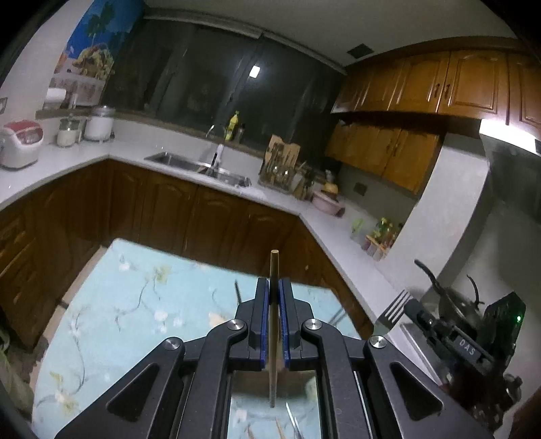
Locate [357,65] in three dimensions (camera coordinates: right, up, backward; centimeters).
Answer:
(78.1, 156.3, -136.7)

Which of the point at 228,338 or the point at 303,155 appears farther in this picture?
the point at 303,155

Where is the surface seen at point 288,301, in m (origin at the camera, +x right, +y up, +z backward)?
(0.007, -0.032, -0.093)

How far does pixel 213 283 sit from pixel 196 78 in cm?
189.3

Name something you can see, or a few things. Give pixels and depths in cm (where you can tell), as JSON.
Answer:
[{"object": "upright wooden chopstick", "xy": [274, 266]}, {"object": "flowered counter", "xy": [135, 287], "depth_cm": 41.0}, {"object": "fork", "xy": [394, 309]}]

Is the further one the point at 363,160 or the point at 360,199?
the point at 360,199

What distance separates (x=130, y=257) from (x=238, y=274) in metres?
0.337

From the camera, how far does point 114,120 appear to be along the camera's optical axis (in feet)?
4.262

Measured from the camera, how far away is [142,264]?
485 mm

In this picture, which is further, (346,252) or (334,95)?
(334,95)

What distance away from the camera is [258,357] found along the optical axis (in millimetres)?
65

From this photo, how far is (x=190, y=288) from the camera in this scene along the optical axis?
0.501 m

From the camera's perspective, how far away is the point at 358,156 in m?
1.421

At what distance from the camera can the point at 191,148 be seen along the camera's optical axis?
5.285 ft

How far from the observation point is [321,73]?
163.0 cm

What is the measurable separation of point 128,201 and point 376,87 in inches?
76.99

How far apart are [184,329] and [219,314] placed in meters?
0.102

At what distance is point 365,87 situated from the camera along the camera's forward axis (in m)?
1.268
